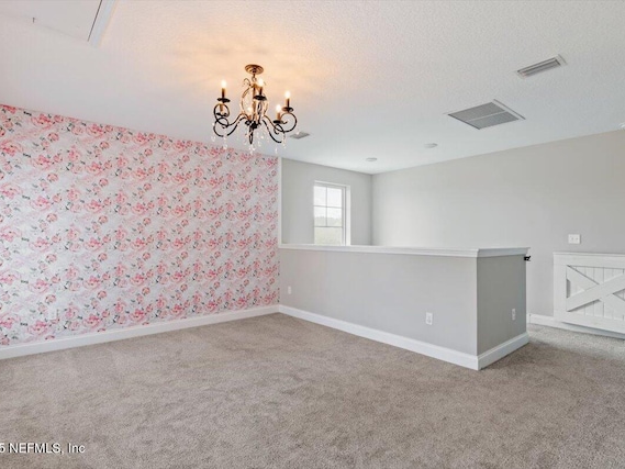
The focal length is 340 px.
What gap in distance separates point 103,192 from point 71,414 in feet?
8.19

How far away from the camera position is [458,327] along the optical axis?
3.21 m

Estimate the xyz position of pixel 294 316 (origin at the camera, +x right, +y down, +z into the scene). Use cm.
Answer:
(-26, 123, 515)

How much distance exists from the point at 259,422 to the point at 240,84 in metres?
2.60

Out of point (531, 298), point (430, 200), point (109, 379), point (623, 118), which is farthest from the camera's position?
point (430, 200)

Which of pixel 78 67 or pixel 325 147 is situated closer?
pixel 78 67

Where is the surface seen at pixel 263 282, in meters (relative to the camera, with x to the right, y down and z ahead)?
(-0.77, 0.75, 5.39)

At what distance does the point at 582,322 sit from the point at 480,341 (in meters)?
2.06

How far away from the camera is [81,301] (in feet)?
12.7

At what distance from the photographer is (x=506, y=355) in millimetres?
3420

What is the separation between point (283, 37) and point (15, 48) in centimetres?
187

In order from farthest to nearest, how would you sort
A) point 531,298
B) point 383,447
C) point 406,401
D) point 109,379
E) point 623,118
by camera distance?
point 531,298 > point 623,118 > point 109,379 > point 406,401 > point 383,447

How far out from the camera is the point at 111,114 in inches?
145

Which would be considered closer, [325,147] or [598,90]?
[598,90]

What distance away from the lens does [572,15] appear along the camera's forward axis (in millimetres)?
1984

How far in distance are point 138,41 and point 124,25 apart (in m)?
0.15

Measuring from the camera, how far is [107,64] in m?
2.60

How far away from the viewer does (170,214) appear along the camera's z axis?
448 centimetres

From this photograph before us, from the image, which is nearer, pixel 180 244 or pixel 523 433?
pixel 523 433

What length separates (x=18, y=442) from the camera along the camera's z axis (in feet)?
6.72

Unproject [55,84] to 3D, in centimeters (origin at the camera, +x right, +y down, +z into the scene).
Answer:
(-218, -128, 295)

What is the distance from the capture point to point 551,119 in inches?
145

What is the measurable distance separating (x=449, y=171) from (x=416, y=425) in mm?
4500
